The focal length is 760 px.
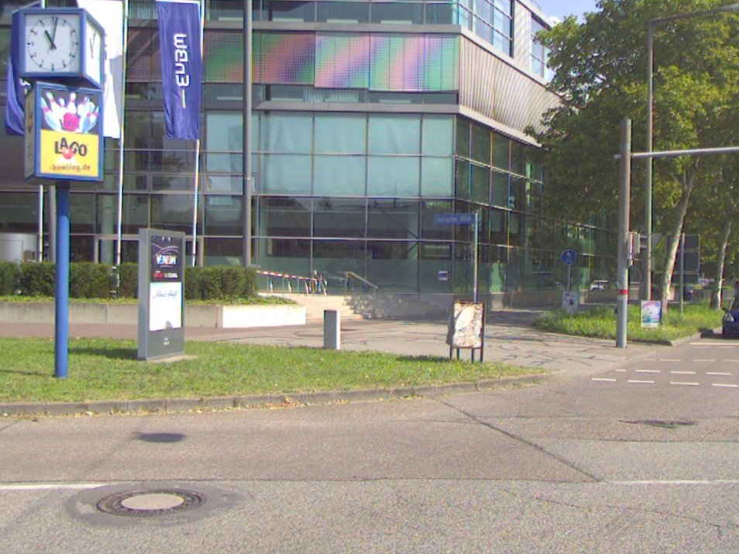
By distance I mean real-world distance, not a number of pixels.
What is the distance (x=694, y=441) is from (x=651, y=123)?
2146 cm

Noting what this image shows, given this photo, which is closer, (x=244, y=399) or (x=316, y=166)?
(x=244, y=399)

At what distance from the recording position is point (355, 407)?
10331mm

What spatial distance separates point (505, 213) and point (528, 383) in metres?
42.9

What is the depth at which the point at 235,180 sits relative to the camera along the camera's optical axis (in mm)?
36145

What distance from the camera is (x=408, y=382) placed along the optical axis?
12.2 m

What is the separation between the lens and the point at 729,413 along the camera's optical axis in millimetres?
10621

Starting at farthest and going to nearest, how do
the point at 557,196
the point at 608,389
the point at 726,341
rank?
the point at 557,196 → the point at 726,341 → the point at 608,389

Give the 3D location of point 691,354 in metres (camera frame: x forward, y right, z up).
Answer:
(19.65, 8.01, -1.86)

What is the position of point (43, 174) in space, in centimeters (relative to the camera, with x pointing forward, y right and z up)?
(1075, -474, 143)

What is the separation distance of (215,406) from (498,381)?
5.53m

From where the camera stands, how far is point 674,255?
124 ft

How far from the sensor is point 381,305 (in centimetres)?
3235

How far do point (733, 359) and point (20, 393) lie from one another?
15.8m

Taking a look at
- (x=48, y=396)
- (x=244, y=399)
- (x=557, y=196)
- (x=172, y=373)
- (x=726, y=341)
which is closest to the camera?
(x=48, y=396)

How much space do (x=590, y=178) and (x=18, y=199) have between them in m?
30.1

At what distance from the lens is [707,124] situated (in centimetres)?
2996

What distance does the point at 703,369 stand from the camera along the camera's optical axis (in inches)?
636

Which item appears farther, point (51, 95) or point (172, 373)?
point (172, 373)

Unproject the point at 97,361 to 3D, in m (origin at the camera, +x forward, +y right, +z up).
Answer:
(12.68, -4.65, -1.39)

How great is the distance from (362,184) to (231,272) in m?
13.7

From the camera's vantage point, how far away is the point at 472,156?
181ft

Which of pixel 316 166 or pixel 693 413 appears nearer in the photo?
pixel 693 413
